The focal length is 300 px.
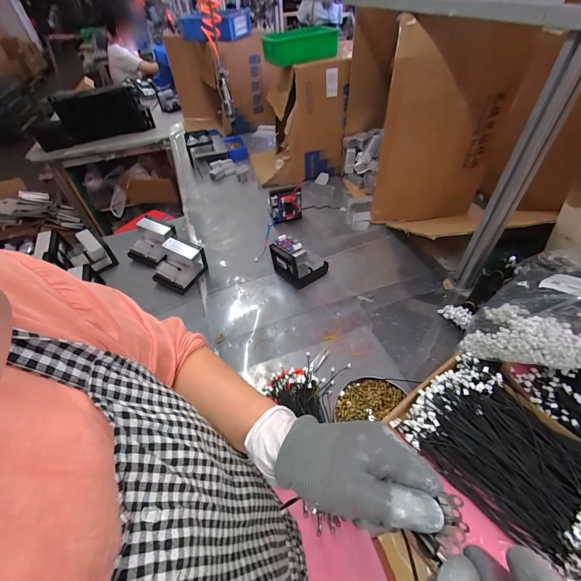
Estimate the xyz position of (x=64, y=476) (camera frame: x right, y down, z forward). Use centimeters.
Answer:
(-11.5, 9.5, 15.4)

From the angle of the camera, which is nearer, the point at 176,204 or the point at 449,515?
the point at 449,515

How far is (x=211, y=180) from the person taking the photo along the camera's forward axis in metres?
1.252

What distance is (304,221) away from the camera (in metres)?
1.066

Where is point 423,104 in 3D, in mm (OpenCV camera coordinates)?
(346, -486, 788)

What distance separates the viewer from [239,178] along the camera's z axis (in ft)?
4.167

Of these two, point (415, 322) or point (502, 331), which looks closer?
point (502, 331)

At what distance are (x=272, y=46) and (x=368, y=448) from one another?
1.174 metres

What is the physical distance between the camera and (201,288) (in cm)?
85.0

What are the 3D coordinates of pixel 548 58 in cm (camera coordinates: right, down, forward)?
(52.5, -47.1, 61.4)

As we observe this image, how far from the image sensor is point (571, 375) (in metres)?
0.544

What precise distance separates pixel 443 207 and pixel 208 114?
133.6cm

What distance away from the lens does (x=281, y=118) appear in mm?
1093

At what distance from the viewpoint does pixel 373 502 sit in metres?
0.195

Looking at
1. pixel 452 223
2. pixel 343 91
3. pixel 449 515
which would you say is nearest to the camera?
pixel 449 515

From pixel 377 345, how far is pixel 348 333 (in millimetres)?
70

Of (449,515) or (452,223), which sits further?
(452,223)

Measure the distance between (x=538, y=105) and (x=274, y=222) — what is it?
27.78 inches

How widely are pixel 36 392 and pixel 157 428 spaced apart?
2.87 inches

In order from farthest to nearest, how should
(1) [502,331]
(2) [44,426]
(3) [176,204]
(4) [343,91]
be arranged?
(3) [176,204] > (4) [343,91] > (1) [502,331] > (2) [44,426]

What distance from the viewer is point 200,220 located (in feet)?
3.627

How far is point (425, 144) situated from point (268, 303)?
662mm

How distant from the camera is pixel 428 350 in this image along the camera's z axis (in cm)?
67.8
